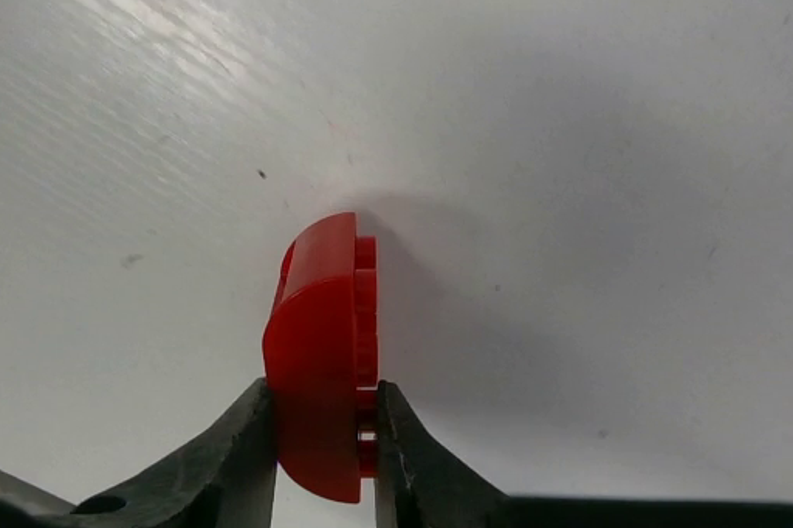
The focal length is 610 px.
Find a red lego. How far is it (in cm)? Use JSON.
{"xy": [318, 356], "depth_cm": 13.0}
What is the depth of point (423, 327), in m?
0.175
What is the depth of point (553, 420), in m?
0.187
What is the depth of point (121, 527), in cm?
6.1
